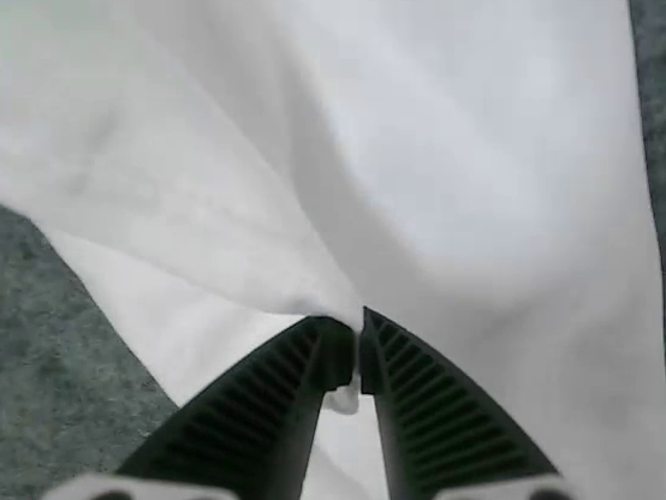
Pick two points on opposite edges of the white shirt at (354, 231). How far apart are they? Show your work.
Physical span ~ 15.5 cm
Edges: (45, 231), (653, 231)
Apparent span = 653 - 45 = 608 px
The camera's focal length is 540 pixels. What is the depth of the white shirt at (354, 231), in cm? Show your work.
Distance from the camera = focal length * physical span / apparent span = 540 * 15.5 / 608 = 13.8 cm
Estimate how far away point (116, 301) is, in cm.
14.3
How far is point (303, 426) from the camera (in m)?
0.101
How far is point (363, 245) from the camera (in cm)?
13.5
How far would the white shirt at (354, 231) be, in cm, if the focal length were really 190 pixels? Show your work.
Distance from the camera = focal length * physical span / apparent span = 190 * 15.5 / 608 = 4.8 cm
